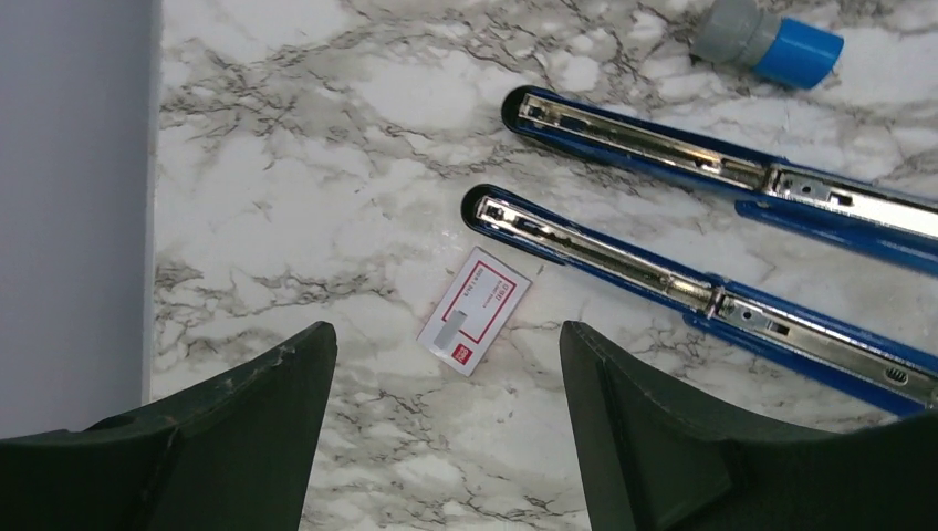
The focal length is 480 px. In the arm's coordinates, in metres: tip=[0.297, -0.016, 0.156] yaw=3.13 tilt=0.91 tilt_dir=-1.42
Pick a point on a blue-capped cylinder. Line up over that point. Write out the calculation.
Blue-capped cylinder: pixel (760, 41)
Spot straight below the gripper: (508, 307)
Gap right in the picture ≈ 0.131 m
Gap up in the picture ≈ 0.136 m
Picture right, in the arm's axes = (cos(yaw), sin(yaw)) = (cos(3.13), sin(3.13)) = (-1.000, 0.012)
Picture up, in the arm's axes = (-sin(yaw), cos(yaw)) = (-0.012, -1.000)
Move = gap right × picture right + gap up × picture up = 0.131 × (-1.000, 0.012) + 0.136 × (-0.012, -1.000) = (-0.133, -0.134) m
Target = tip + move = (0.297, -0.016) + (-0.133, -0.134) = (0.164, -0.150) m
Distance to move = √((-0.133)² + (-0.134)²) = 0.189 m
Lined up before moving (within 0.02 m)? 0.189 ≥ 0.02, so no
